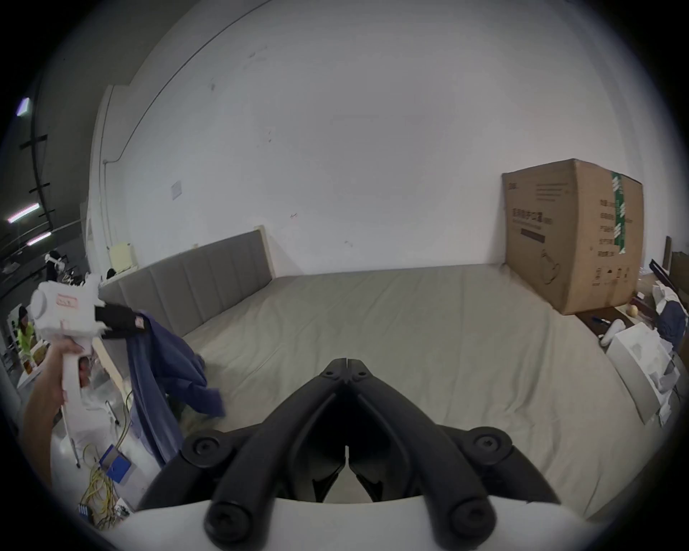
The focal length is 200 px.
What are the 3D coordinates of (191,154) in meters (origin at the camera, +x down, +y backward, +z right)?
(-1.128, -1.315, -1.417)

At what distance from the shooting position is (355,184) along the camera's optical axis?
3.502 ft

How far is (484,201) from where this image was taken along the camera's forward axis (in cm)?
88.1

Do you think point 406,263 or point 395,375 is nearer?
point 395,375

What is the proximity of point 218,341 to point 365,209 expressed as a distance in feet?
3.18

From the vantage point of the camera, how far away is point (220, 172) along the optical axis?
1.29 m

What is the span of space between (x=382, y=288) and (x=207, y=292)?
2.797 ft

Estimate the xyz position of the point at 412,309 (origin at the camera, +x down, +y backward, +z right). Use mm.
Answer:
(116, -674, 237)

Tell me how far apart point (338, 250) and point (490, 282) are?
2.782 feet

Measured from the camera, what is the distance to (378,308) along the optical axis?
0.72 m

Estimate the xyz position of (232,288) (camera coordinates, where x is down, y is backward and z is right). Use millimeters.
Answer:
(71, -1029, -623)

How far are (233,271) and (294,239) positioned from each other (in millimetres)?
445

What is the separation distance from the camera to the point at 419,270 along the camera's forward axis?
1.04 meters

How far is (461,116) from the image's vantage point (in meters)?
0.75

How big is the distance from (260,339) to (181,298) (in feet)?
1.54

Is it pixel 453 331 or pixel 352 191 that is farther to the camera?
pixel 352 191

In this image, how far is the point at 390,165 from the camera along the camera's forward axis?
0.98m

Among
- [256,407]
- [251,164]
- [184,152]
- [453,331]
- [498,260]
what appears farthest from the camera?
[184,152]

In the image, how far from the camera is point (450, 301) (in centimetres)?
67.1

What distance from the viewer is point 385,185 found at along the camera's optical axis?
1024 mm

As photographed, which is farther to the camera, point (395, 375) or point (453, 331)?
point (453, 331)

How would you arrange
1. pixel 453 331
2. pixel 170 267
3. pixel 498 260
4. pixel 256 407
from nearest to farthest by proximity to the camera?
pixel 256 407 → pixel 453 331 → pixel 170 267 → pixel 498 260

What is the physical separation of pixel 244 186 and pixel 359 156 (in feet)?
2.76
